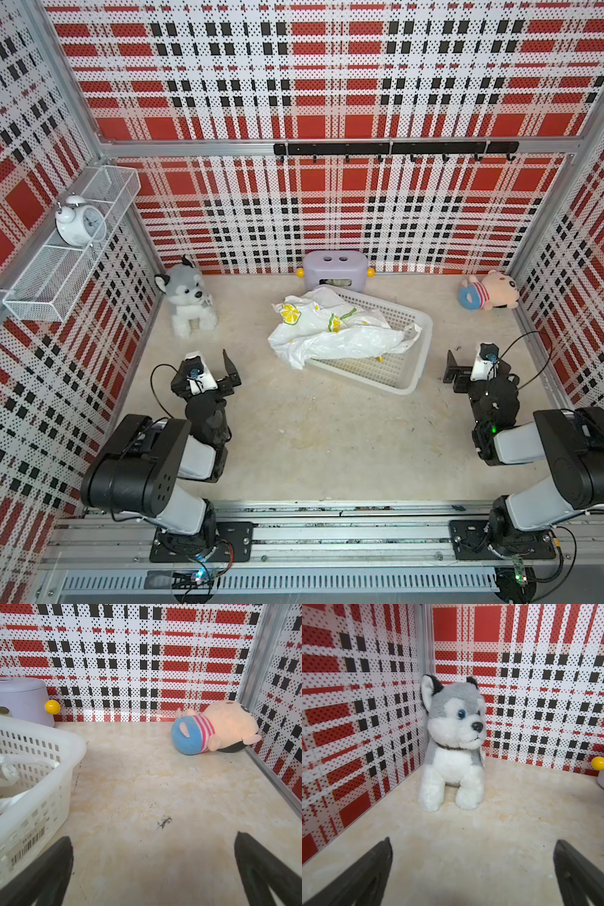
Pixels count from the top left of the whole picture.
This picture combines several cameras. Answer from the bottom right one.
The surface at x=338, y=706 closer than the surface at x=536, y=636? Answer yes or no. yes
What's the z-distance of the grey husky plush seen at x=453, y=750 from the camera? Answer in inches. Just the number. 11.7
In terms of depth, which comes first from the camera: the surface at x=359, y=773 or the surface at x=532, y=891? surface at x=532, y=891
